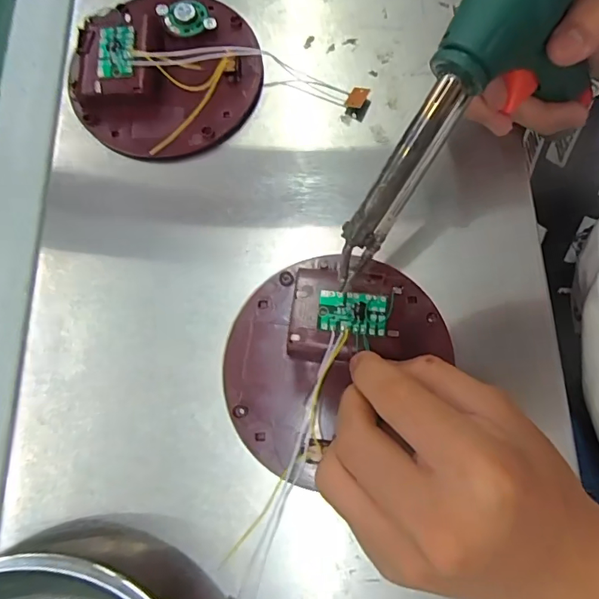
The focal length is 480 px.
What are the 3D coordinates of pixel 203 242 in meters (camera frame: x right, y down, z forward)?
(-0.055, -0.035, 0.287)

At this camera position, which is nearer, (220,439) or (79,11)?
(220,439)

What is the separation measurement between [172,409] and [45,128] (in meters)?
0.203

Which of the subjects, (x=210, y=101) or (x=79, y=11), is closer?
(x=210, y=101)

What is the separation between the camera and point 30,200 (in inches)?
12.25

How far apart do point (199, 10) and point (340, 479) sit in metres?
0.297

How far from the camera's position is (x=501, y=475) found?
0.552ft

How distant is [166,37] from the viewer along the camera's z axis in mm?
307

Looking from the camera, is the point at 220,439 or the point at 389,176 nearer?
the point at 389,176

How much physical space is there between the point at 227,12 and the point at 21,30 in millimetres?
142

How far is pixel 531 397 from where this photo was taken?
481 mm

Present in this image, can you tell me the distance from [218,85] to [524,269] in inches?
18.37

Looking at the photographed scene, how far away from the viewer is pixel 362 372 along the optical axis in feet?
0.724

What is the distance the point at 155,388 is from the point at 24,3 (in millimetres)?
280

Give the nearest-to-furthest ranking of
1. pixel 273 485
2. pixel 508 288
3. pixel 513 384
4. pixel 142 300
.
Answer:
pixel 273 485, pixel 142 300, pixel 513 384, pixel 508 288

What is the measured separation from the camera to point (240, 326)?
27.2 cm

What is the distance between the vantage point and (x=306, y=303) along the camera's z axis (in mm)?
252

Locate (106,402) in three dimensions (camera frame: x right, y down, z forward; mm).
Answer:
(-102, 53, 276)

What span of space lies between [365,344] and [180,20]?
24.0 centimetres

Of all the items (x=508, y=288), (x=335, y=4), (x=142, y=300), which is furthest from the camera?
(x=508, y=288)

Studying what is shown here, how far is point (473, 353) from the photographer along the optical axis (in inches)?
20.87

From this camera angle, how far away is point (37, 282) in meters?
0.292

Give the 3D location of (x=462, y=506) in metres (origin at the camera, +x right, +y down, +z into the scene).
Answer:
(0.058, 0.072, 0.170)
